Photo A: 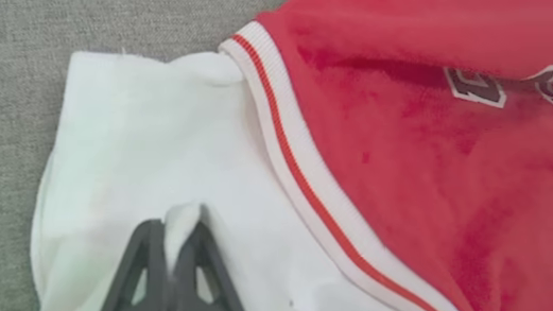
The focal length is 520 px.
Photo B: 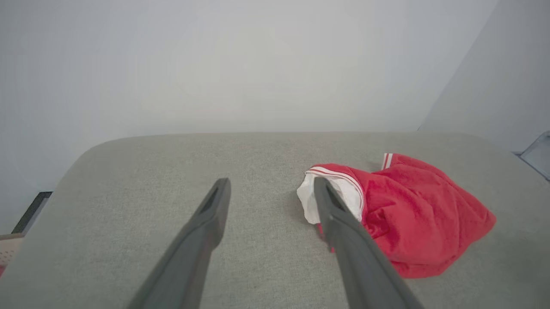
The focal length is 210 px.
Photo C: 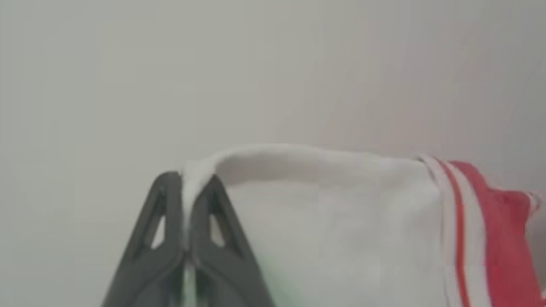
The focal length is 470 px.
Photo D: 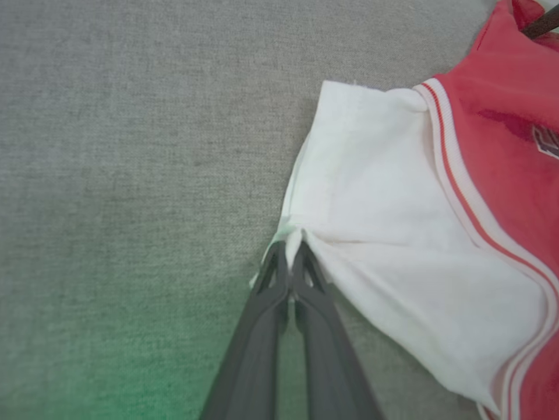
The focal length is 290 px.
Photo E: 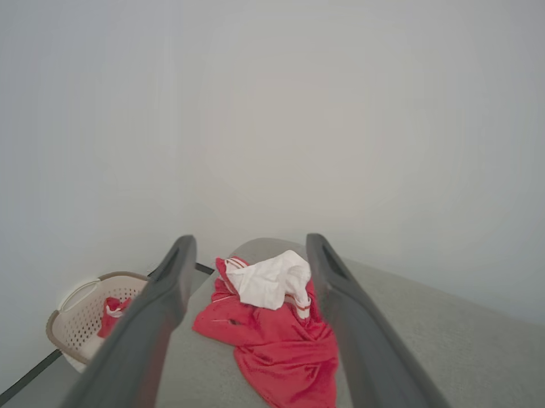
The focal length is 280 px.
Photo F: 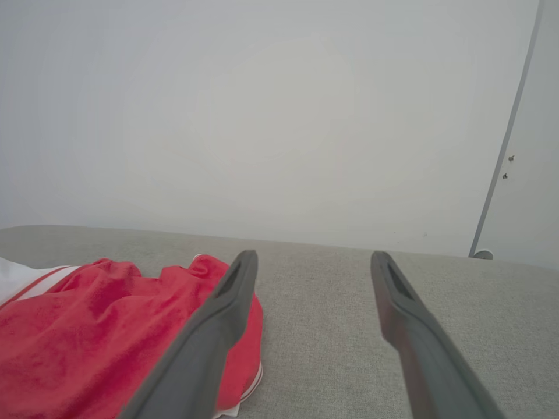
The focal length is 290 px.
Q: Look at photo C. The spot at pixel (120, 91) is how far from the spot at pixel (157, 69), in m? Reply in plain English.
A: That's roughly 0.021m.
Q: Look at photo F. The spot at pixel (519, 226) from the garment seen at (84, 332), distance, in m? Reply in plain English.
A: My estimate is 0.764m.
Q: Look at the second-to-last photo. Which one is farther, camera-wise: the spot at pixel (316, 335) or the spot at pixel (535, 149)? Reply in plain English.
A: The spot at pixel (535, 149) is further away.
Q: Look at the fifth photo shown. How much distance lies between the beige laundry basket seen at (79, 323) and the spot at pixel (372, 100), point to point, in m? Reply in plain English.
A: They're about 0.822m apart.
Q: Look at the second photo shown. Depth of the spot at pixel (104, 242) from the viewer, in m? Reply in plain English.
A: Roughly 0.260m.
